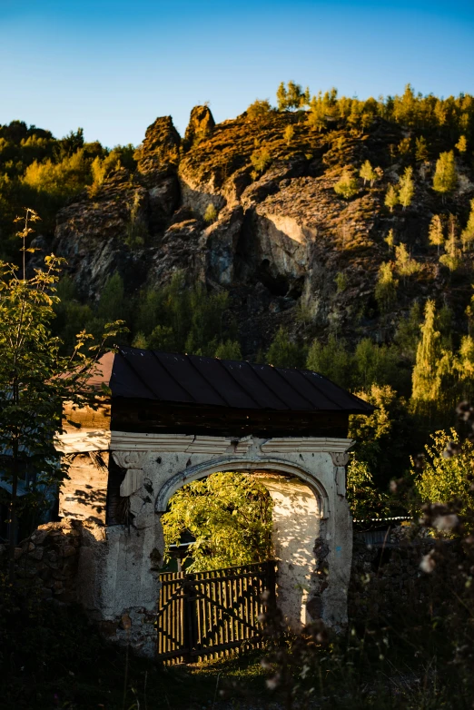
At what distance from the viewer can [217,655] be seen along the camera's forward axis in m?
10.3

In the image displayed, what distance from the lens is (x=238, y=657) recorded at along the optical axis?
10180mm

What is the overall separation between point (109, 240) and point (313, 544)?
45.5 m

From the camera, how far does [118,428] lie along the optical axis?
8414 millimetres

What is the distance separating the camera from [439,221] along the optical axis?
44.0m

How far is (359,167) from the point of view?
51.3 m

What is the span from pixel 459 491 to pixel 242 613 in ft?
28.8

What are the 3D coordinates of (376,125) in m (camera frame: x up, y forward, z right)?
(19.89, 57.03, 12.09)

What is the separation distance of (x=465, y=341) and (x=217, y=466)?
2596 cm

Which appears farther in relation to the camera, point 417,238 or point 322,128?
point 322,128

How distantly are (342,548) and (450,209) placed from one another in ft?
135

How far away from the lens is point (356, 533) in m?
12.4

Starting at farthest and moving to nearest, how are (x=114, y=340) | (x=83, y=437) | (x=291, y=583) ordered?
(x=114, y=340) > (x=291, y=583) > (x=83, y=437)

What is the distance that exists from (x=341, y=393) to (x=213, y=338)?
31480 mm

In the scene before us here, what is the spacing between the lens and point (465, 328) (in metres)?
38.3

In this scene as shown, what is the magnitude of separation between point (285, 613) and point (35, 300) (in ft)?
21.2

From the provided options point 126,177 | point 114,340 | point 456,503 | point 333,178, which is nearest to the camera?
point 456,503

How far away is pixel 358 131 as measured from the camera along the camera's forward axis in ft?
184

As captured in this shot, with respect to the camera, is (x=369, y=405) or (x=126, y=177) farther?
(x=126, y=177)

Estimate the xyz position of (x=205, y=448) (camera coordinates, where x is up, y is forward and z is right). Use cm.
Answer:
(-132, 932, -44)

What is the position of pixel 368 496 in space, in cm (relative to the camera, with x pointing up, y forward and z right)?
(-428, 1994, 398)

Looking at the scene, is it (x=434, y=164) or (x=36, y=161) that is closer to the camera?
(x=434, y=164)

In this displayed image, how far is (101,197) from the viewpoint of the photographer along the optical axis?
5850 centimetres
